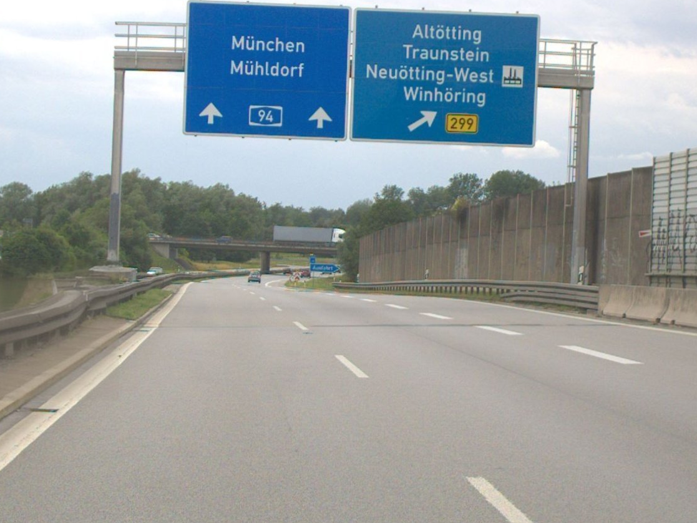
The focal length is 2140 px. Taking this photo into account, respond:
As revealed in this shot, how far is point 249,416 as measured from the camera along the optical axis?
2005cm

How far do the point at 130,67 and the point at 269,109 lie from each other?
4625 millimetres

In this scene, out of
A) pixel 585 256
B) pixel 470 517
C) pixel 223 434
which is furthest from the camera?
pixel 585 256

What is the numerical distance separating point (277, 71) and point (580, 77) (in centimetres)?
978

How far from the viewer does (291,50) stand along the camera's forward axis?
224ft

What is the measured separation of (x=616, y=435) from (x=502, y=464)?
3.04m

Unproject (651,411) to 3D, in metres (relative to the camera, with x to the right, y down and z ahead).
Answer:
(3.05, 1.50, 21.62)

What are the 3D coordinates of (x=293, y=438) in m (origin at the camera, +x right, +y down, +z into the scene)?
(-0.46, 1.48, 18.01)

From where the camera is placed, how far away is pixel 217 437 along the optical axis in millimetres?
17911

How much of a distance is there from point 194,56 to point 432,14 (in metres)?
7.74

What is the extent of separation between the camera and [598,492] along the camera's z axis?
14.1 metres

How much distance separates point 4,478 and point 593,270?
5562 cm

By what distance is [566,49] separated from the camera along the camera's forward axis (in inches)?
2743

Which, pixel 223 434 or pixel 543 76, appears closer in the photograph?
pixel 223 434

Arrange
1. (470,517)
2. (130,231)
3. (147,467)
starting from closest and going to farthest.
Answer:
(470,517) → (147,467) → (130,231)

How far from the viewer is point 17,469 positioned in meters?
15.0

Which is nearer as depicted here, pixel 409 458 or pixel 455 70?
pixel 409 458

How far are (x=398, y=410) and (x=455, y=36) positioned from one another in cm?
4825

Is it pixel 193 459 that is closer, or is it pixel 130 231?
pixel 193 459

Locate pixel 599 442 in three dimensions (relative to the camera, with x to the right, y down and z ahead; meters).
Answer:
(2.09, 1.50, 17.94)

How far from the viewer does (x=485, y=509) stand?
42.9ft

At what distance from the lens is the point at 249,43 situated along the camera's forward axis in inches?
2689

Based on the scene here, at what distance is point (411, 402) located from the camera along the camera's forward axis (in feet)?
73.5
